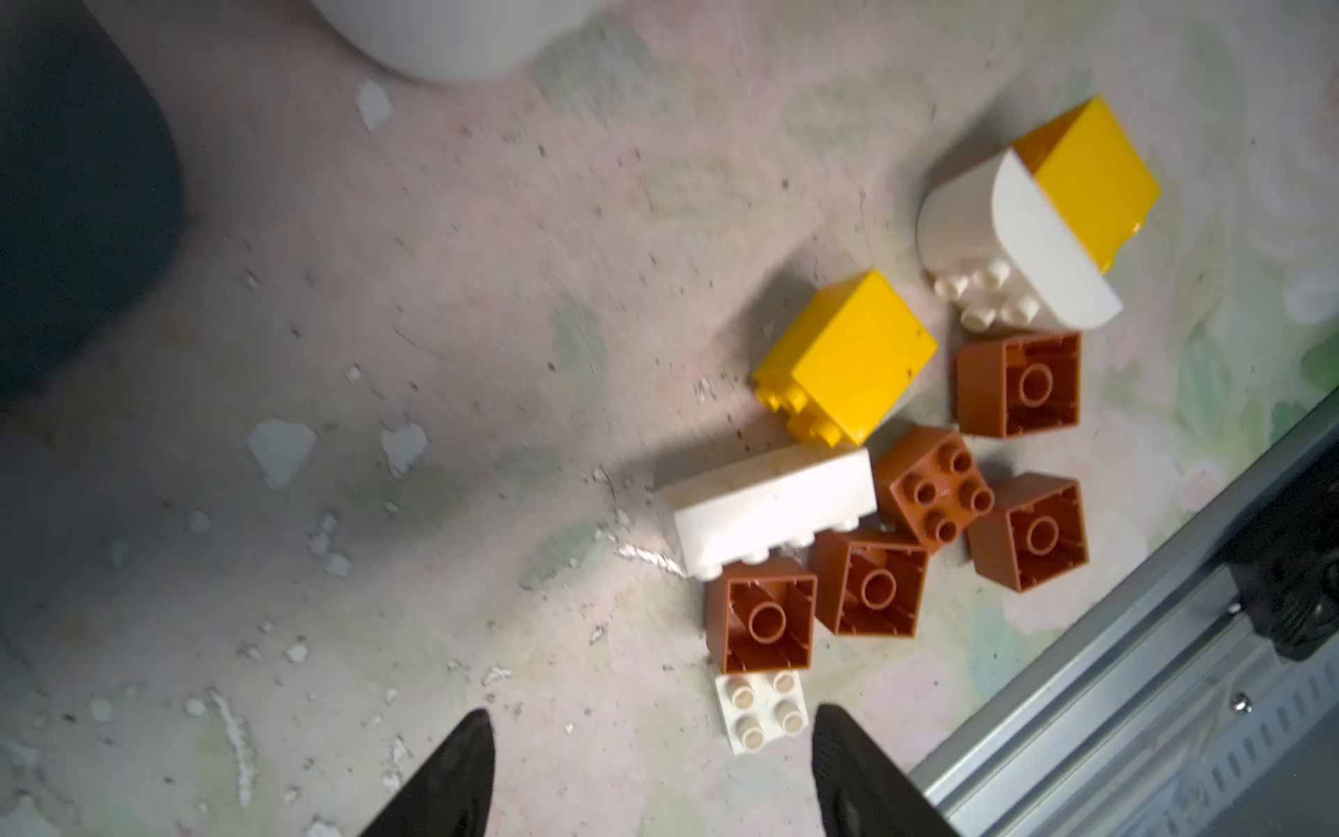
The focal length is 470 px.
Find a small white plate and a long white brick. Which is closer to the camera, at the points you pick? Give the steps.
Small white plate: pixel (759, 713), depth ≈ 17.7 cm
Long white brick: pixel (771, 508), depth ≈ 14.3 cm
Comparison: 14.3 < 17.7
Closer: long white brick
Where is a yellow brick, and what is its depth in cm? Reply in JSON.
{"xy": [844, 358], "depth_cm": 14.0}
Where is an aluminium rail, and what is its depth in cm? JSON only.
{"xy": [1130, 731], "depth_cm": 22.4}
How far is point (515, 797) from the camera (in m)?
0.175
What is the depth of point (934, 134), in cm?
16.9
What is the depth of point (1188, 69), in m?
0.184
